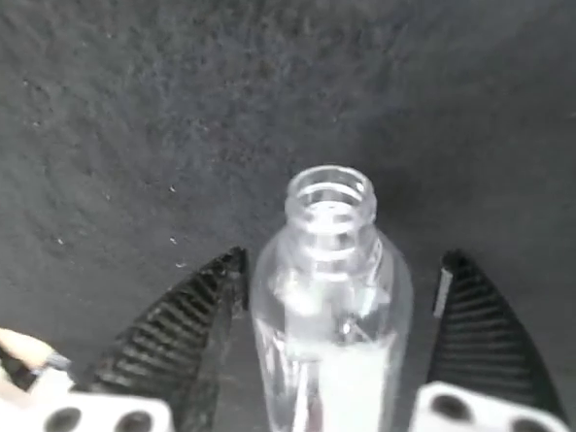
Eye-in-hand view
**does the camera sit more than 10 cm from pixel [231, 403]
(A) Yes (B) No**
(A) Yes

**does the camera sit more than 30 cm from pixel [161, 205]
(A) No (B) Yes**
(A) No

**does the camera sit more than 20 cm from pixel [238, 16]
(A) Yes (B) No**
(B) No

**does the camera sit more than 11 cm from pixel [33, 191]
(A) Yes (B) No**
(A) Yes

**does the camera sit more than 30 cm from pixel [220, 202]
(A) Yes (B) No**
(B) No

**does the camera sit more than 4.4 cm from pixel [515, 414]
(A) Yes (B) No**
(A) Yes

